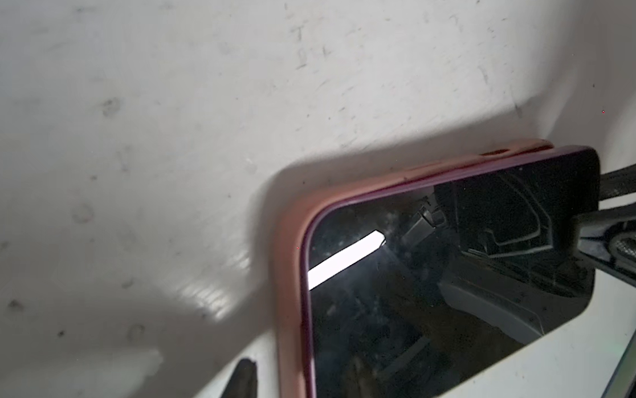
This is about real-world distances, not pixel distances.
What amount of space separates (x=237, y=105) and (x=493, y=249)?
10.5 centimetres

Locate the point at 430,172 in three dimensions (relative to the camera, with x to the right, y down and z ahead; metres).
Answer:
(0.036, -0.009, 0.126)

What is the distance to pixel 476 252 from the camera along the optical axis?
0.140 m

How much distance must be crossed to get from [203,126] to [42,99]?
32 millimetres

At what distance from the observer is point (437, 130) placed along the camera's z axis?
139 millimetres

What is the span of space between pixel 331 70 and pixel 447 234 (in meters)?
0.064

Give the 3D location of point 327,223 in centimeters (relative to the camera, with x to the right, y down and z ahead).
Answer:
(0.2, 0.6, 10.3)

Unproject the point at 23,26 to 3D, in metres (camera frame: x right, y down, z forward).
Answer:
(-0.054, -0.029, 0.065)

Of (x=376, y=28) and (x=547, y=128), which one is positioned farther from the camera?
(x=547, y=128)

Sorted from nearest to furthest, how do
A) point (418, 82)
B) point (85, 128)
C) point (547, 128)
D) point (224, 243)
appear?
point (85, 128) < point (224, 243) < point (418, 82) < point (547, 128)

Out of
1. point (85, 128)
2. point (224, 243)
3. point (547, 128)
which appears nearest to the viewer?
point (85, 128)

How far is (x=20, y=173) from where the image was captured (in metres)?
0.070

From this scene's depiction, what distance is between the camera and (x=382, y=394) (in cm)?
8.5

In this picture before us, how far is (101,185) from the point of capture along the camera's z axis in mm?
79

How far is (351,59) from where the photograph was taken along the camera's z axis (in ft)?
0.358

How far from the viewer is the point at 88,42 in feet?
0.233

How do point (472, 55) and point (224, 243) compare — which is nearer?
point (224, 243)

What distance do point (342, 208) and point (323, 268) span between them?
0.052 ft

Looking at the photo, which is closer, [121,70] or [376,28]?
[121,70]

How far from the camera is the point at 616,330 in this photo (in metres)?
0.297

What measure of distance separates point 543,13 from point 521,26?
0.021 m

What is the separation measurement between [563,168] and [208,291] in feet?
0.466

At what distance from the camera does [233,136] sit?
0.305 ft
